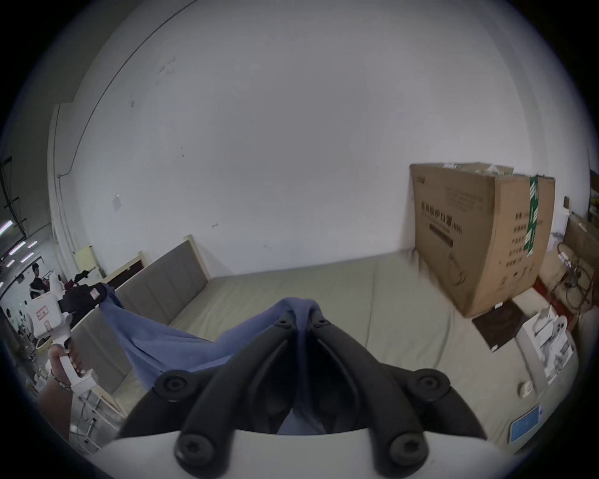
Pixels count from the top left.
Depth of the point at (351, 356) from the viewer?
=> 6.2 centimeters
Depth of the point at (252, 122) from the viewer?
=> 84.0 centimeters
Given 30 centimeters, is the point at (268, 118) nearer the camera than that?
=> no
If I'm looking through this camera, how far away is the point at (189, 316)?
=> 87.5 centimeters
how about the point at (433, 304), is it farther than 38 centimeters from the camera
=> yes
